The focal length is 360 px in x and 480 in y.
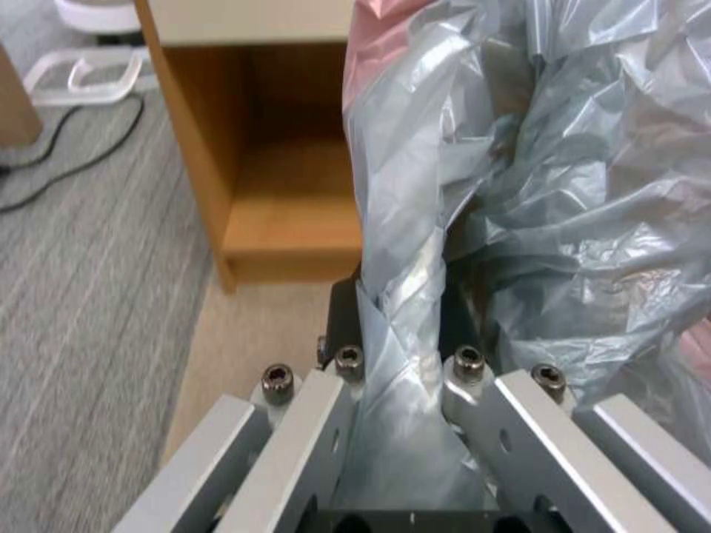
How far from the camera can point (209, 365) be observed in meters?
0.46

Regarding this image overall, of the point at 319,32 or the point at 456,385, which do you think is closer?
the point at 456,385

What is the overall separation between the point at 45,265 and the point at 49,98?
1.326 ft

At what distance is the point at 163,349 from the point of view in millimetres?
480

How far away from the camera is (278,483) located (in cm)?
6.6

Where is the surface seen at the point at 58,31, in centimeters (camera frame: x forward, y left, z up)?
(99.0, 82.1, 48.7)

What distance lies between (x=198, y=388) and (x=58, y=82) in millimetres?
732

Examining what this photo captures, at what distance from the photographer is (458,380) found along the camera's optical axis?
0.10 metres

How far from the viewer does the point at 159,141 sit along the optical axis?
0.72 meters

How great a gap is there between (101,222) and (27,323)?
15.9cm

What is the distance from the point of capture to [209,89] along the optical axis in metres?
0.44

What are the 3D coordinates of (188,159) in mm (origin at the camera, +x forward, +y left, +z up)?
(399, 185, 88)

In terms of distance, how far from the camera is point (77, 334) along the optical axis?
0.49 meters

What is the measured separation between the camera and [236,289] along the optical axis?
1.716 feet

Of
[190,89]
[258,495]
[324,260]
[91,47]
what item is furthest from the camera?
[91,47]

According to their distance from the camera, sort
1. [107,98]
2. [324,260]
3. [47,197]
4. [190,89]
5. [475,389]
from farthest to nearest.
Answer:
[107,98] > [47,197] > [324,260] > [190,89] > [475,389]

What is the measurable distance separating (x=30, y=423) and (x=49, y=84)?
25.68 inches

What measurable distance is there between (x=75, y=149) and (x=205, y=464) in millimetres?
851

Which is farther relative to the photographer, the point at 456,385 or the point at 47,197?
the point at 47,197

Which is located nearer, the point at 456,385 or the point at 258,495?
the point at 258,495

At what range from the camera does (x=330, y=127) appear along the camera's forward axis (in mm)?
620

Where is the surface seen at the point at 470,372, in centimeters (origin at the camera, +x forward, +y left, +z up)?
(9.6, -3.1, -2.2)

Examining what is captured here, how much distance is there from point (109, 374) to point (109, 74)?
0.61m
